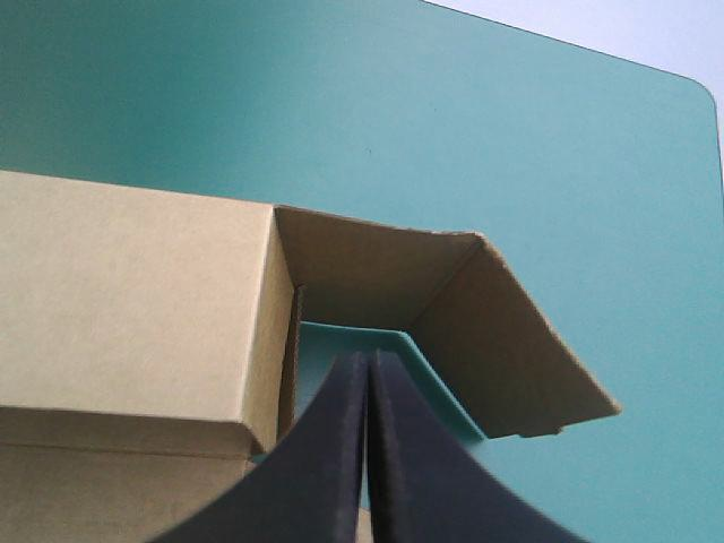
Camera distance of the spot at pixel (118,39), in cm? ~52.7 centimetres
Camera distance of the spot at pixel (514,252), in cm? ~48.9 centimetres
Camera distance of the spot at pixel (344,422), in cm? ~8.9 centimetres
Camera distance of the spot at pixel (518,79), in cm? ~58.2 centimetres
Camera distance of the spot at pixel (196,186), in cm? ~47.1 centimetres
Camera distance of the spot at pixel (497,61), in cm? ~58.9 centimetres
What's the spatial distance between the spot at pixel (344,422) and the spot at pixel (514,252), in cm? ~42.3 centimetres
